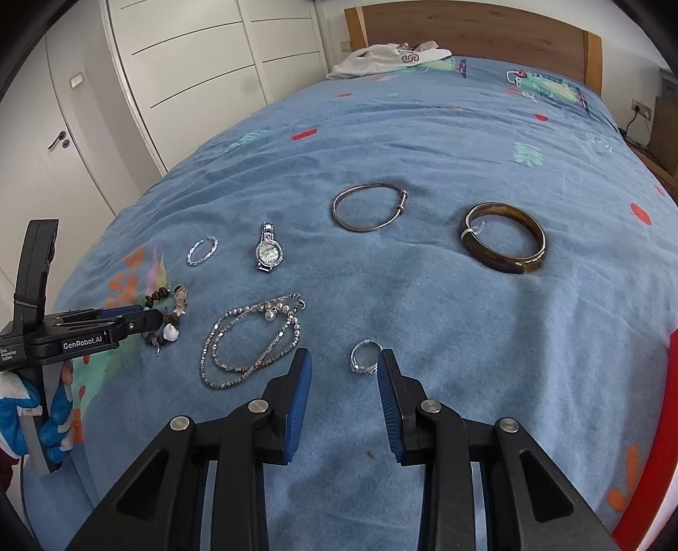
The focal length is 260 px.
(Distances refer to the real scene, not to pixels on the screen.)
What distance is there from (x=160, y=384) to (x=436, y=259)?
229 mm

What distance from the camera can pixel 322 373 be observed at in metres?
0.141

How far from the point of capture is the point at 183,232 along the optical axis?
0.911 ft

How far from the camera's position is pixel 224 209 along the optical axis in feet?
0.913

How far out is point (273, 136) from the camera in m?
0.428

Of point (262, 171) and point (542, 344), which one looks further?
point (262, 171)

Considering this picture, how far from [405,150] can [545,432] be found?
1.022ft

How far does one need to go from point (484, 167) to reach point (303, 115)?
435 millimetres

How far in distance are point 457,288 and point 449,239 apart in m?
0.049

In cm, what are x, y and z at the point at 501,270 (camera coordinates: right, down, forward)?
(11.2, -0.5, 15.7)

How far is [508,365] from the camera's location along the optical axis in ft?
0.371

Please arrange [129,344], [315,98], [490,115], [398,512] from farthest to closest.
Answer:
[315,98] > [490,115] > [129,344] > [398,512]

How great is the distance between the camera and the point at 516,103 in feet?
1.609

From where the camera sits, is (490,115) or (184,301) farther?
(490,115)

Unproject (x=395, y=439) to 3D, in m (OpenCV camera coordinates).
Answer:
(0.017, 0.049, 0.066)

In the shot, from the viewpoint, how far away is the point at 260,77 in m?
1.107

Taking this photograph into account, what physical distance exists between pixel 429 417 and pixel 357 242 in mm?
153

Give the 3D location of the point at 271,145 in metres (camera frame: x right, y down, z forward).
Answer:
(-0.114, -0.220, 0.396)

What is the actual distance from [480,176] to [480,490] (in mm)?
270

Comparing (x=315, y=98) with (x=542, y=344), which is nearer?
(x=542, y=344)

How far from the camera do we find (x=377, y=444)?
0.108 m

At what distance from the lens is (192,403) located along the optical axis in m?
0.145

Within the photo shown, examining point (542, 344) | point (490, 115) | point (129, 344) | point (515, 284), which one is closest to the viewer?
point (542, 344)
